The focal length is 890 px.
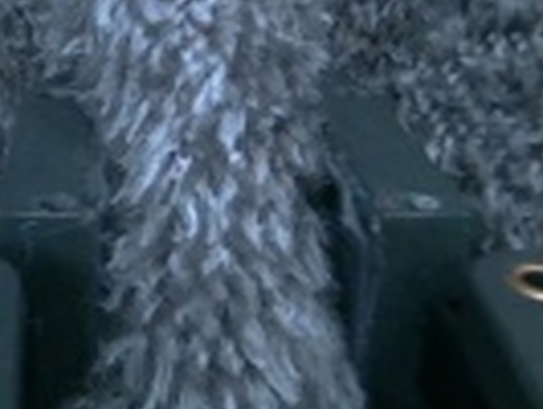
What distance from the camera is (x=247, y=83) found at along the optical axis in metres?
0.084

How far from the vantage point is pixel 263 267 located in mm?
78

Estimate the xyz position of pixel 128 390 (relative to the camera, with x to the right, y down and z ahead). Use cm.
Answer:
(-1.2, 1.5, 7.6)

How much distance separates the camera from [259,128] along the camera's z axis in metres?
0.083

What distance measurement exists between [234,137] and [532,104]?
32mm

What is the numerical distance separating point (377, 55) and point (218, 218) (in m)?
0.034

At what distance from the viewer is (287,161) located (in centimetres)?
8.4

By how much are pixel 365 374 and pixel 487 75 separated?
0.116 feet

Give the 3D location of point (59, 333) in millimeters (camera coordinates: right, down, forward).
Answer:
(-18, 11, 76)

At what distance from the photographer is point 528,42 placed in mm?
95

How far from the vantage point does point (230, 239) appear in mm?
79

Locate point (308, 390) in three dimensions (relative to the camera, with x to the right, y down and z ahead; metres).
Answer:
(0.003, 0.015, 0.076)

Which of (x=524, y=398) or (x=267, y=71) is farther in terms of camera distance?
(x=267, y=71)

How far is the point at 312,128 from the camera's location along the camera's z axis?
8.8cm

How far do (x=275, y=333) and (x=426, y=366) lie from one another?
0.013 m

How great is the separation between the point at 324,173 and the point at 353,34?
24 mm

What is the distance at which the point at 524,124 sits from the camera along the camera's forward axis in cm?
9.5

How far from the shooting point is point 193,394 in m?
0.075
